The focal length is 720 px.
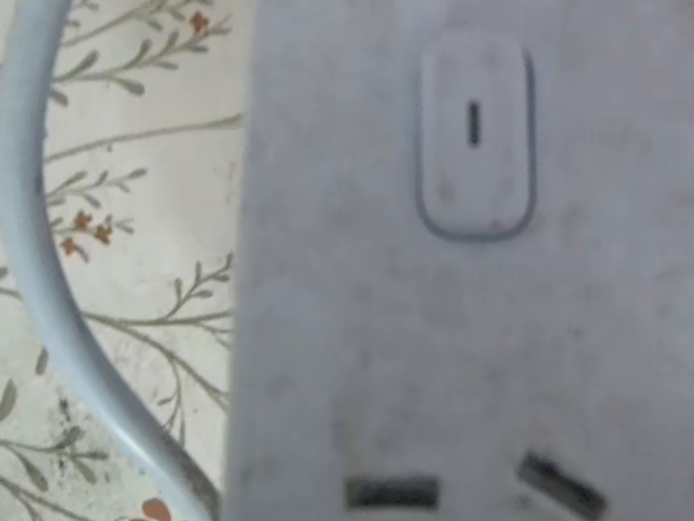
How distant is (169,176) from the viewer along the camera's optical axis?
17.2cm

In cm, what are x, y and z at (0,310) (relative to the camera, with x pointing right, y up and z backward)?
(-7.8, -1.1, -18.6)

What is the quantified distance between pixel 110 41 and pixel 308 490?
138 millimetres

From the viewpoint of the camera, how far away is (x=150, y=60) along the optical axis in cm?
17.2

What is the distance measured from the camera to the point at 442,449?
0.196ft

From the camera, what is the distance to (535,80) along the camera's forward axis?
0.064 m

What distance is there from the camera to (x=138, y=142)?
6.85 inches

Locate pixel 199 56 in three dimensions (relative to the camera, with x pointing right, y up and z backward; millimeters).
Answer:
(-31, 42, -169)

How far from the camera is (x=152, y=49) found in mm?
172

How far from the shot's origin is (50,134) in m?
0.180

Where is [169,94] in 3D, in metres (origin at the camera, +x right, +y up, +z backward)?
(-0.038, 0.035, -0.171)

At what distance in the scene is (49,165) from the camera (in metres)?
0.180

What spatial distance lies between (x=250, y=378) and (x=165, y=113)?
12.0 centimetres

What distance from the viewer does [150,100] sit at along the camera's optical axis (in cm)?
17.3
